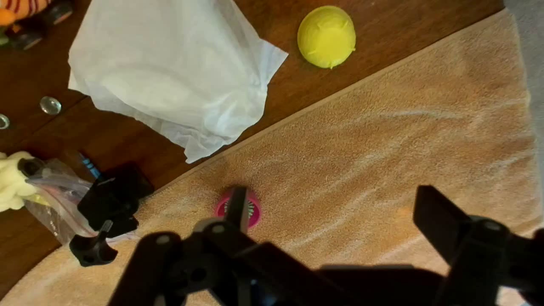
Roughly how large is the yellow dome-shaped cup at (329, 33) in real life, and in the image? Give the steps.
Actual size ≈ 5.6 cm
Endpoints: (305, 58), (348, 15)
Size in pixels = √((348 − 305)² + (58 − 15)²) = 61 px
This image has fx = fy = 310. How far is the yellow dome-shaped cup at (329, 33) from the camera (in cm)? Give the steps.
Distance = focal length × actual size ÷ size in pixels = 310 × 5.6 ÷ 61 = 28.5 cm
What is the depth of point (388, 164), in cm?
40.8
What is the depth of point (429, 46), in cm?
33.3
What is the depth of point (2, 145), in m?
0.372
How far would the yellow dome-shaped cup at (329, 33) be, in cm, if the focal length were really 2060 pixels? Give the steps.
Distance = focal length × actual size ÷ size in pixels = 2060 × 5.6 ÷ 61 = 189.1 cm
